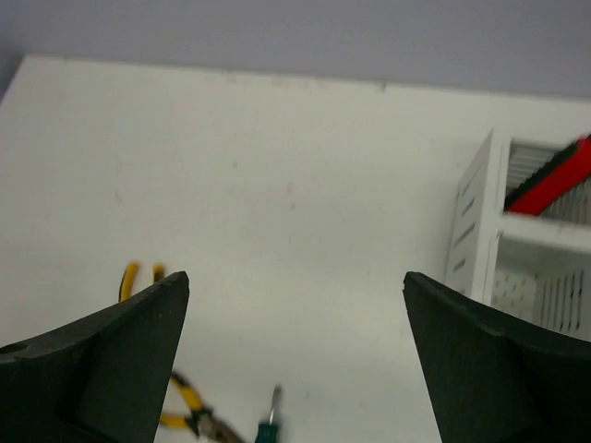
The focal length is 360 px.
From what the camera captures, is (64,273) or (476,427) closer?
(476,427)

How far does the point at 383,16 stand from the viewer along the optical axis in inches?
17.50

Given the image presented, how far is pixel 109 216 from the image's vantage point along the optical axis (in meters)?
0.499

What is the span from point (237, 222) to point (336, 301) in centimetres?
15.9

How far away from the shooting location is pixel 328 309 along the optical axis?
0.419 meters

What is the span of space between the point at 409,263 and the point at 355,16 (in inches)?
12.40

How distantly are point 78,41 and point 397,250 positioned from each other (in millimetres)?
614

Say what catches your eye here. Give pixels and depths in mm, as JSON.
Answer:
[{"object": "white bin", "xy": [480, 222], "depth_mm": 300}, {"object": "red knife", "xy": [554, 176], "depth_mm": 323}]

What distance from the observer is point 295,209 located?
1.502 feet

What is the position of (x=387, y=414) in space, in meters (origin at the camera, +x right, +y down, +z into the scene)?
(0.092, 0.202, 0.381)

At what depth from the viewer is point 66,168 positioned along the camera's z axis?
1.748 ft

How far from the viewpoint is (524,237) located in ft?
0.940

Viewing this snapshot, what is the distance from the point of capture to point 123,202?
1.645ft

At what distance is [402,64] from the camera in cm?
48.7

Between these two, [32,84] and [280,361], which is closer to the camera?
[280,361]

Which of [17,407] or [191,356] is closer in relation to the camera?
[17,407]

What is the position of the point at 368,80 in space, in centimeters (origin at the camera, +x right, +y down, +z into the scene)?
(9.3, -19.4, 49.0)

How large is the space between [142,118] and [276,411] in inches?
17.29
